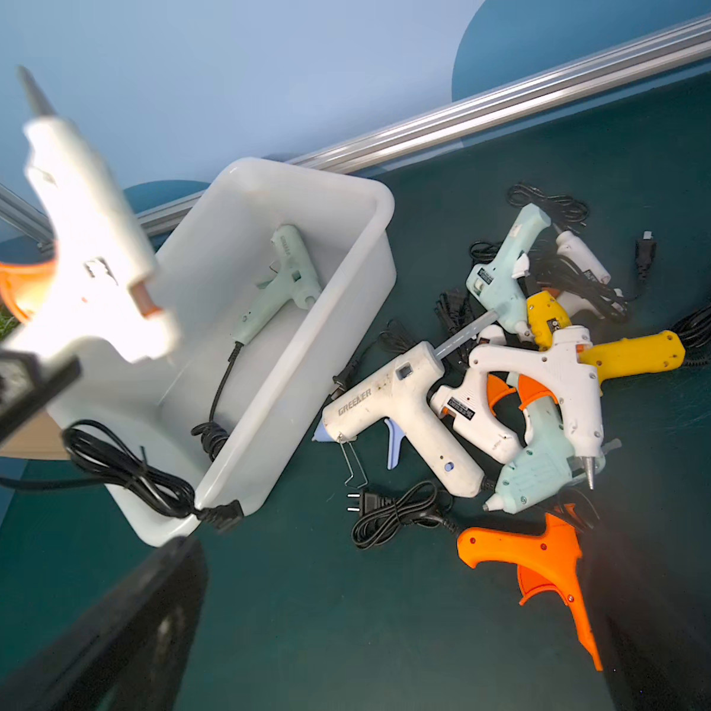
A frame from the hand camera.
Side of the orange glue gun at (547, 554) with respect to the end effector: left or right?
=> right
How far forward must the end effector still travel before its fingertips draw even with the orange glue gun at (547, 554)?
=> 15.7 centimeters
